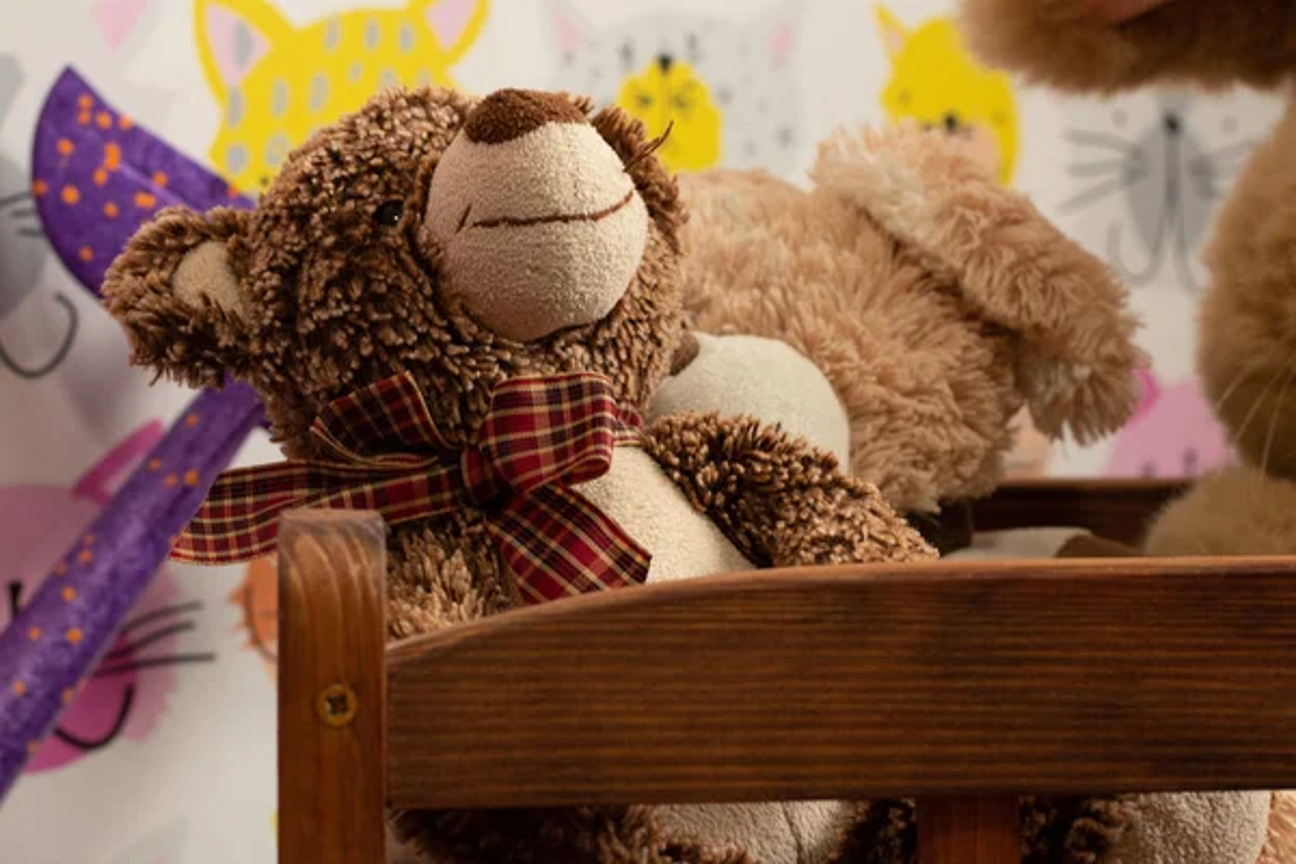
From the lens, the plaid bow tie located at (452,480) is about 63.6 cm away.
